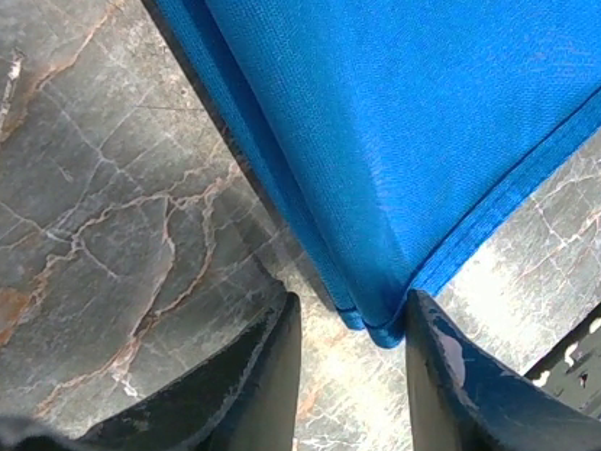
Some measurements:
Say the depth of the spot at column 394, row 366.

18.1cm

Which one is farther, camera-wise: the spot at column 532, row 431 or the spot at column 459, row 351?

the spot at column 459, row 351

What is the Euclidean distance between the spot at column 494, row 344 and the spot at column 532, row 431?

14.0cm

